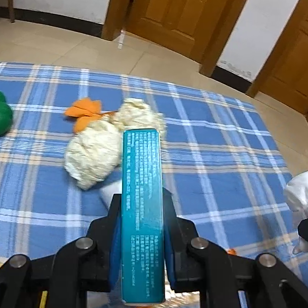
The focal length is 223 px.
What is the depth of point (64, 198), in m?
0.202
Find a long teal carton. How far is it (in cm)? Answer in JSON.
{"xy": [141, 213], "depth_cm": 9.9}
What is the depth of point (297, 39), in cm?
146.9
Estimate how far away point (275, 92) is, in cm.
189.8
